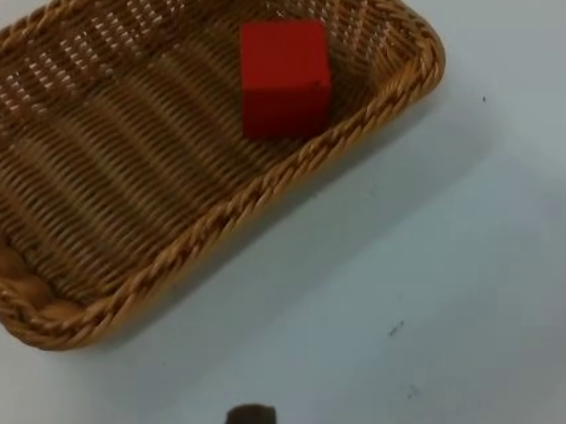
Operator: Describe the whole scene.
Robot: A brown woven basket with a braided rim rests on a pale, slightly marked surface. A red block is inside it, near one end, and the rest of the visible basket is empty. A small dark shape shows at the bottom edge of the photo.
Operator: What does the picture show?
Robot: A red block sits in a brown wicker basket on a pale surface.
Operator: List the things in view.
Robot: Wicker basket, red block, pale surface, dark shape at bottom edge
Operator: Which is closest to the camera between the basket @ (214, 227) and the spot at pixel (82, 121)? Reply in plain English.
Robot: Should be the basket @ (214, 227).
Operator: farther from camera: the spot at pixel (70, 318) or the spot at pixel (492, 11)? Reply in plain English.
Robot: That would be the spot at pixel (492, 11).
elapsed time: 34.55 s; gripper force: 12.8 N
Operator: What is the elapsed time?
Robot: The elapsed time is 34.55 s.
